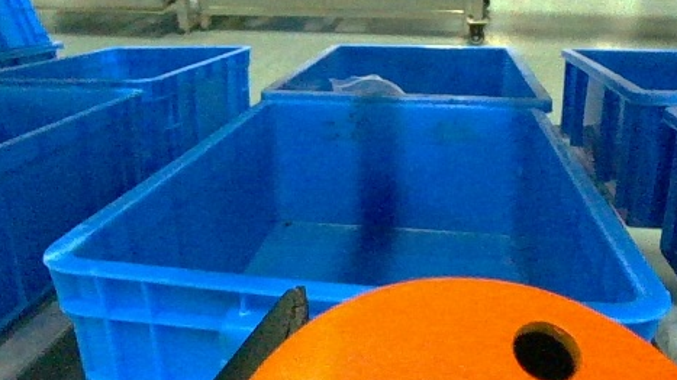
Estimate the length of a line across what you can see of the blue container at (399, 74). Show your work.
Real span: about 34.2 cm
Opposite edges: (297, 70), (536, 80)
Apparent span = sqrt((536 - 297)^2 + (80 - 70)^2) = 239 px
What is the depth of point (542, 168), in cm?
55.3
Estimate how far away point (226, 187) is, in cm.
55.6
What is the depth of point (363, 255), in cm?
65.7
